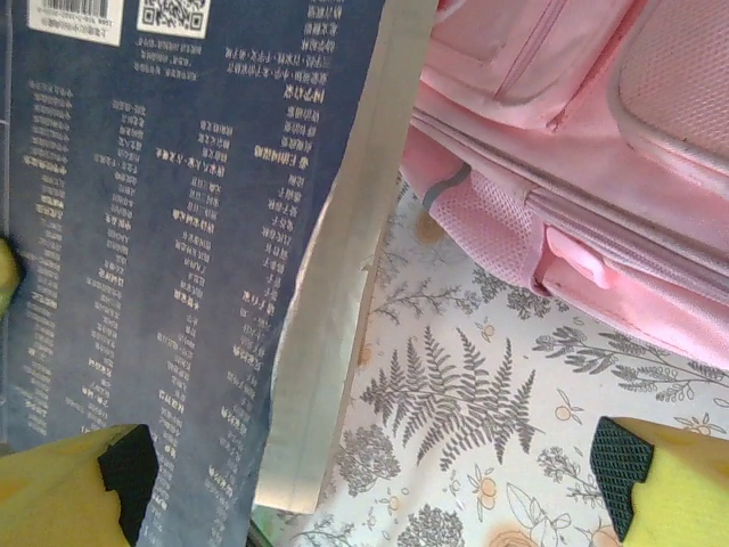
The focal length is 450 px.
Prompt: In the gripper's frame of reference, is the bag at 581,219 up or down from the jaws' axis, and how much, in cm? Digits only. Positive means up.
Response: 1.2

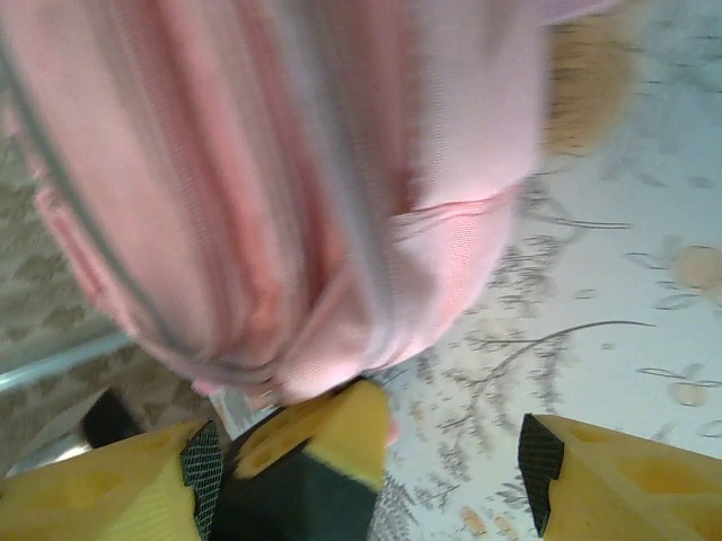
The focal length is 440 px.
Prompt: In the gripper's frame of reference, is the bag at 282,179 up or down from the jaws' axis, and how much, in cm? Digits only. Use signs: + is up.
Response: 4.0

